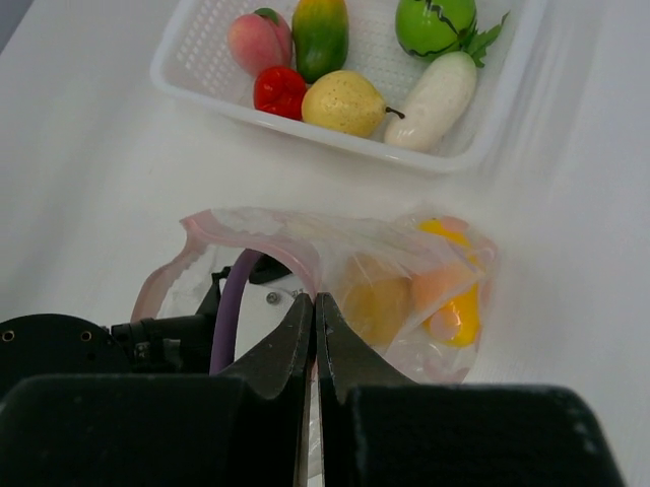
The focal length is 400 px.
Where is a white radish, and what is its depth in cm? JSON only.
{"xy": [439, 100], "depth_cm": 39.0}
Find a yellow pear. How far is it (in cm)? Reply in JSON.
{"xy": [343, 103], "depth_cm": 38.6}
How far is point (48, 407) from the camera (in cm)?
3.2
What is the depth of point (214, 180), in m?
0.480
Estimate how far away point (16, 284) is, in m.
0.495
